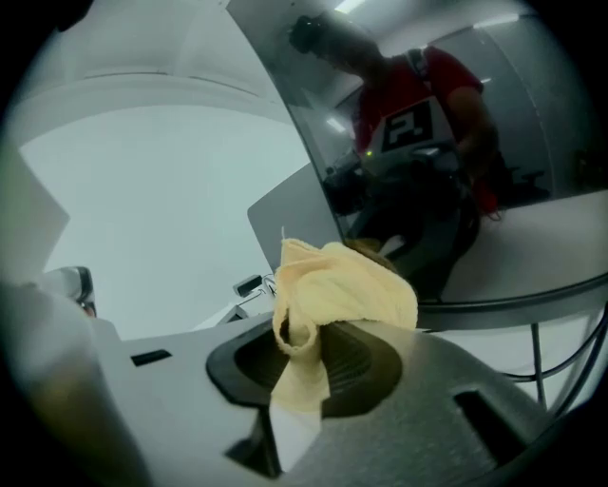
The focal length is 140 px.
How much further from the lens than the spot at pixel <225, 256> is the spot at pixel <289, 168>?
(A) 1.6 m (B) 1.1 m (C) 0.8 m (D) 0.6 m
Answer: C
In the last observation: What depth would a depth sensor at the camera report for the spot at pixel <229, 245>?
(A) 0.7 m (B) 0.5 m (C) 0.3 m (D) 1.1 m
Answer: D
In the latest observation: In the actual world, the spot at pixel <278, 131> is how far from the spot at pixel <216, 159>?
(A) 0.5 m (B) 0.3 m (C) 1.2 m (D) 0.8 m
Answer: C
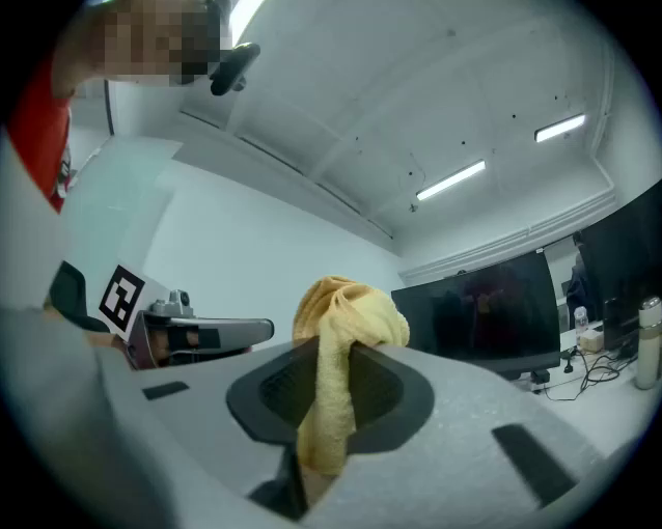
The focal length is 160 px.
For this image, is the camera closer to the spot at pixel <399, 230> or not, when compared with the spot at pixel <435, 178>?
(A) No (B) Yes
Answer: A
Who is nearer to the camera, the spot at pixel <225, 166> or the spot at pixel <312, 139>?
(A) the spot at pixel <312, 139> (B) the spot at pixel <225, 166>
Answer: B
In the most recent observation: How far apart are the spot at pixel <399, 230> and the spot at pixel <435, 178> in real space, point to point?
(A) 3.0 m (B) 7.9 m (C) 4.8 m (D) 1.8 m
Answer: D
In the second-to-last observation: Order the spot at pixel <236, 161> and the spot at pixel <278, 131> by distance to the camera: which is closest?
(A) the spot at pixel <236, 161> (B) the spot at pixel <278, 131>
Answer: A
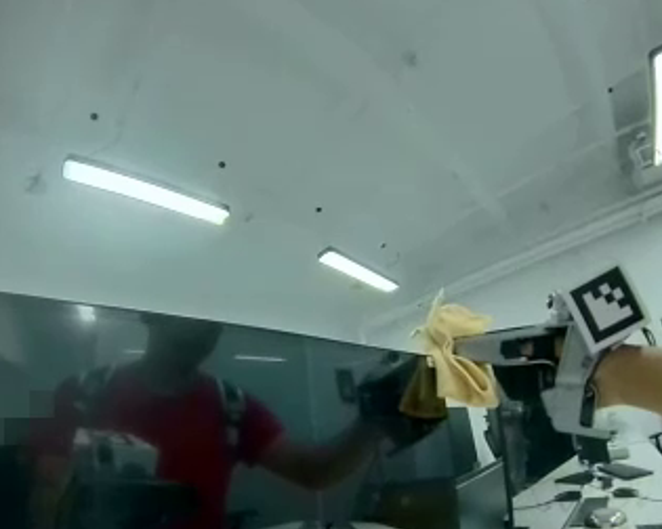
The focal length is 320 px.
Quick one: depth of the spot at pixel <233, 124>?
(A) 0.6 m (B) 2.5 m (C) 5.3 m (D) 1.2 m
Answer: B
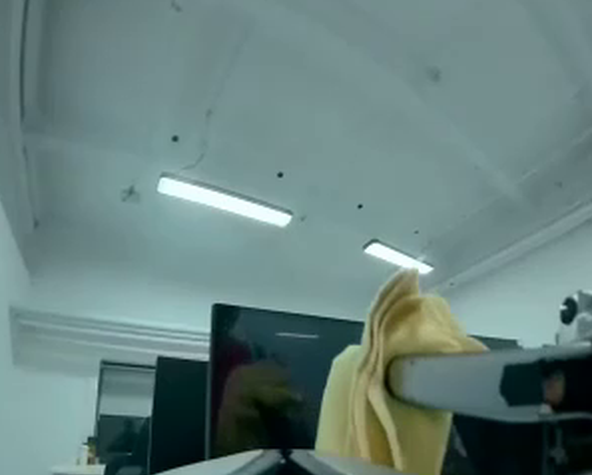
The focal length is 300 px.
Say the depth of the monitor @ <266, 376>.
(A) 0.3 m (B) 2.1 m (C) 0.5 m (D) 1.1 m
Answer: A
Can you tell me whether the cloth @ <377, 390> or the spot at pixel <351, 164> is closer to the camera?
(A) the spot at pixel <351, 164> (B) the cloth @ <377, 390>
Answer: B
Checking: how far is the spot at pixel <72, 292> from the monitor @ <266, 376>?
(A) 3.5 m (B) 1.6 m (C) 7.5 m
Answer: A
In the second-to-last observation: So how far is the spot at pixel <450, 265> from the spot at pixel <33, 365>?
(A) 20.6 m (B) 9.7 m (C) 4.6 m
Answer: C
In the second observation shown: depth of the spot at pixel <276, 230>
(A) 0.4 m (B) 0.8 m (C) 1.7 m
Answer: C
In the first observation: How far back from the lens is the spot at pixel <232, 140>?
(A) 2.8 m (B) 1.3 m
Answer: B
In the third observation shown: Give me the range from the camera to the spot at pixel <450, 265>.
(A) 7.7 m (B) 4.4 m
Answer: B
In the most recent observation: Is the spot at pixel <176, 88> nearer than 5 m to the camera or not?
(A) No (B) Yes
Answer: B
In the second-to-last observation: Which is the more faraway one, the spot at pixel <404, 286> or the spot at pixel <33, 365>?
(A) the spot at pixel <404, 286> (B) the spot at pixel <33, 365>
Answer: A
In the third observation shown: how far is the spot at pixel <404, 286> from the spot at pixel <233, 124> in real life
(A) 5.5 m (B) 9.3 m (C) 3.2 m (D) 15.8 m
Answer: C
